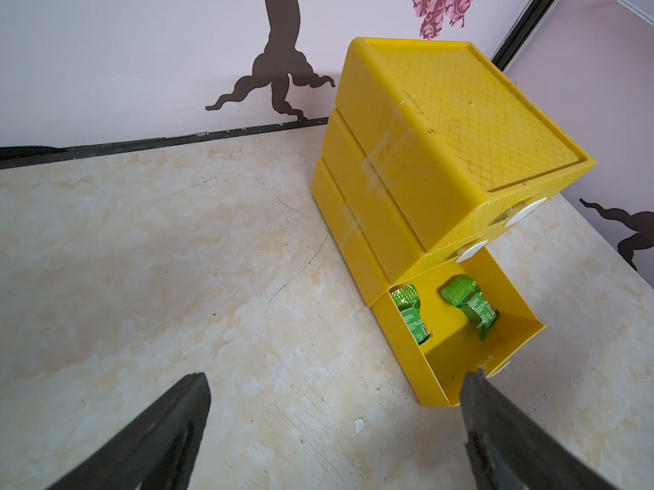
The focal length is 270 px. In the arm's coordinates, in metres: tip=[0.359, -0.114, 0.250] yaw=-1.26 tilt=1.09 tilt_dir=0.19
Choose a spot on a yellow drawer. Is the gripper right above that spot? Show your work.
Yellow drawer: pixel (442, 148)
Where the gripper would land: (276, 423)
Gap right in the image ≈ 0.093 m
Gap up in the image ≈ 0.160 m
Image right, in the arm's axes = (cos(yaw), sin(yaw)) = (cos(-1.26), sin(-1.26)) = (0.306, -0.952)
Image up, in the arm's axes = (-sin(yaw), cos(yaw)) = (0.952, 0.306)
Move = gap right · image right + gap up · image up = 0.093 · (0.306, -0.952) + 0.160 · (0.952, 0.306) = (0.181, -0.040) m
New position = tip + move = (0.359, -0.114) + (0.181, -0.040) = (0.540, -0.154) m
Length of the move = √(0.181² + (-0.040)²) = 0.185 m
Lined up (within 0.02 m)? 0.185 ≥ 0.02, so no
